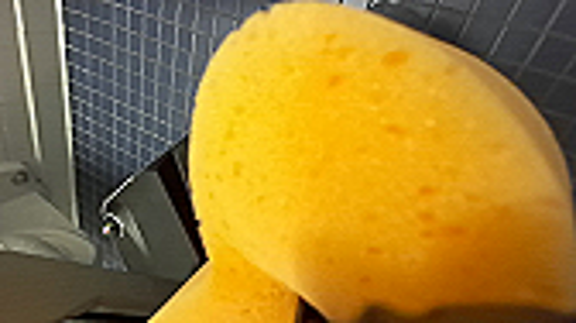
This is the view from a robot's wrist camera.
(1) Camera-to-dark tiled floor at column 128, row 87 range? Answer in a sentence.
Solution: The dark tiled floor at column 128, row 87 lies at roughly 84.6 cm from the camera.
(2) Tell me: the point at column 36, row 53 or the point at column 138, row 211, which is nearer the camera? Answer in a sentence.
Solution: In the depth comparison of the point at column 36, row 53 and the point at column 138, row 211, the closer one is the point at column 138, row 211.
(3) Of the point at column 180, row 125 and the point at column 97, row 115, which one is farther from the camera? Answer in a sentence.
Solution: Given the point at column 97, row 115 and the point at column 180, row 125, the farther one from the lens is the point at column 97, row 115.
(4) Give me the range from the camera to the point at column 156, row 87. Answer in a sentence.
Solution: From the viewpoint of this photo, the point at column 156, row 87 is 80.4 cm away.
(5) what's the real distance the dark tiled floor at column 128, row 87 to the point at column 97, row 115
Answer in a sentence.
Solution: In the real scene, the dark tiled floor at column 128, row 87 and the point at column 97, row 115 are separated by 18.9 cm, point to point.
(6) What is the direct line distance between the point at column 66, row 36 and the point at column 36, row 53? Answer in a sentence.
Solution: The segment joining the point at column 66, row 36 and the point at column 36, row 53 has a length of 9.8 cm.
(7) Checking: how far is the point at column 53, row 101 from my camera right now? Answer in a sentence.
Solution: In camera coordinates, the point at column 53, row 101 has a depth of 95.4 cm.
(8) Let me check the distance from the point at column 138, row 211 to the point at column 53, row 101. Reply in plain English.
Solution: Straight-line distance, the point at column 138, row 211 to the point at column 53, row 101: 66.8 cm.
